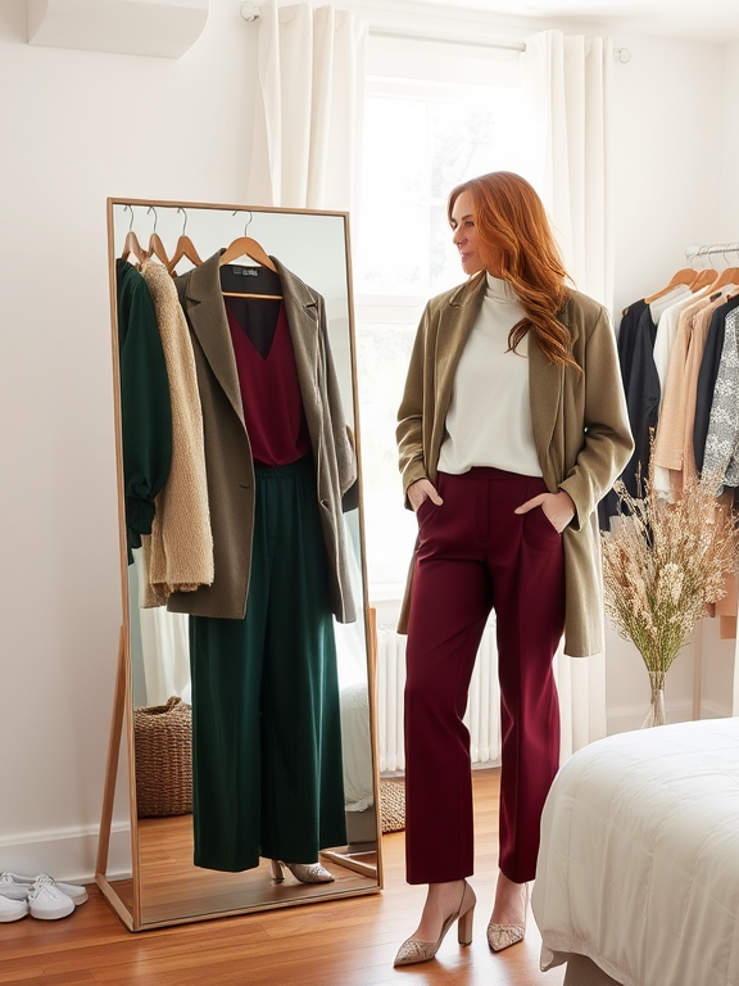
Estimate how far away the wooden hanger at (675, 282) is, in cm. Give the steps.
Edges: (644, 298), (696, 277)
Real span across the line of sight ≈ 18.2 cm
Span in the image = √((696 − 644)² + (298 − 277)²) = 56 px
Focal length ≈ 1230 px
Depth = focal length × real span ÷ span in the image = 1230 × 18.2 ÷ 56 = 399.8 cm
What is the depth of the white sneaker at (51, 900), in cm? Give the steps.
Edges: (27, 903), (74, 903)
Real span across the line of sight ≈ 11.0 cm
Span in the image = 74 − 27 = 47 px
Depth = focal length × real span ÷ span in the image = 1230 × 11.0 ÷ 47 = 287.9 cm
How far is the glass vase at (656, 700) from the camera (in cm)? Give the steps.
Edges: (661, 672), (654, 727)
Real span across the line of sight ≈ 15.6 cm
Span in the image = √((661 − 654)² + (727 − 672)²) = 55 px
Depth = focal length × real span ÷ span in the image = 1230 × 15.6 ÷ 55 = 348.9 cm
